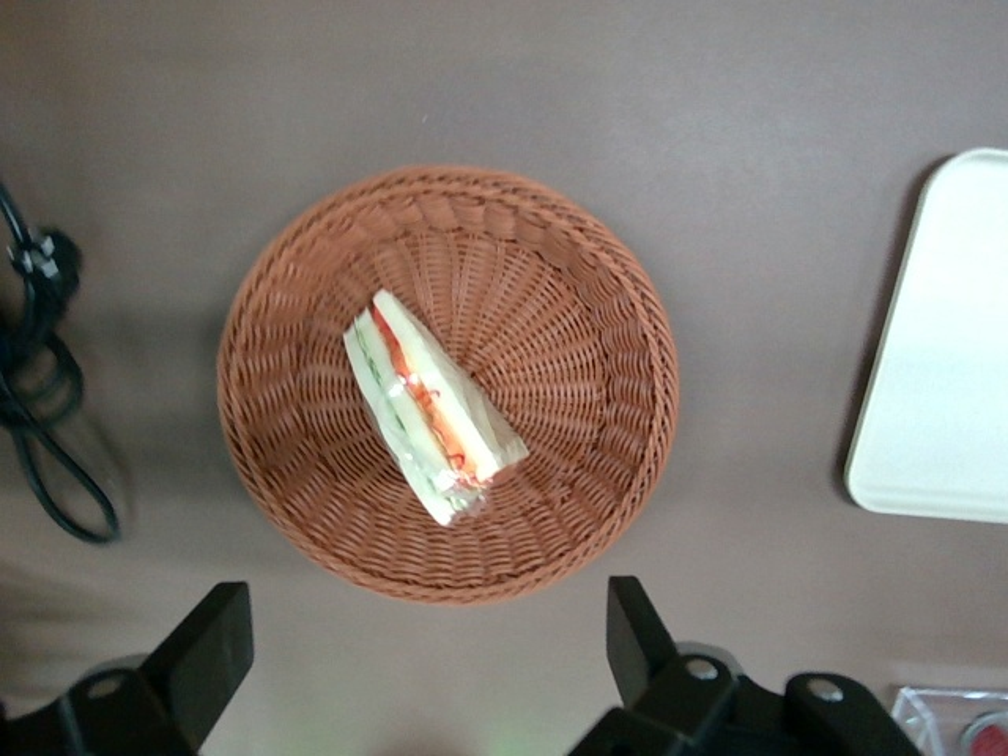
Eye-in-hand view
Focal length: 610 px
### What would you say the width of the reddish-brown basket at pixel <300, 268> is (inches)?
11.4 inches

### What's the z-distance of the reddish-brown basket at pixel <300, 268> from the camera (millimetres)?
376 millimetres

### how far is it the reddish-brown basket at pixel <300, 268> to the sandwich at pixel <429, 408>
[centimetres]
12.3 centimetres

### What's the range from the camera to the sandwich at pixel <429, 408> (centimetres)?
34.8 centimetres

